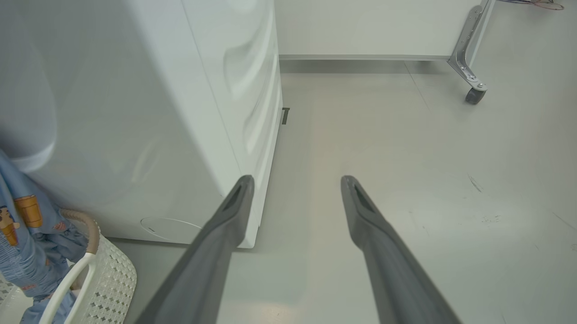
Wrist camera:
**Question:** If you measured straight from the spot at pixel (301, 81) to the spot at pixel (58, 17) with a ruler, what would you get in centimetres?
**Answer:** The estimated distance from the spot at pixel (58, 17) to the spot at pixel (301, 81) is 74.5 cm.

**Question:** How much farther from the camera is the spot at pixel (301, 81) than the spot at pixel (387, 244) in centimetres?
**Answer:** With the spot at pixel (387, 244) set to zero depth, the spot at pixel (301, 81) sits at 71.5 cm.

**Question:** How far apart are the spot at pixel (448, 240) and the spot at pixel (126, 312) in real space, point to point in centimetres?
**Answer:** The spot at pixel (126, 312) lies at a distance from the spot at pixel (448, 240) of about 54.5 cm.

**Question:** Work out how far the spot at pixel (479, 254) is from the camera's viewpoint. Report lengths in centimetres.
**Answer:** From the lens, the spot at pixel (479, 254) is about 36.9 cm away.

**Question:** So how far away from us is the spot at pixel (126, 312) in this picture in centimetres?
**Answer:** The spot at pixel (126, 312) sits 32.9 cm from the camera.

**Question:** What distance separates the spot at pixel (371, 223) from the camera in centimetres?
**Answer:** In this image, the depth of the spot at pixel (371, 223) is roughly 8.4 cm.

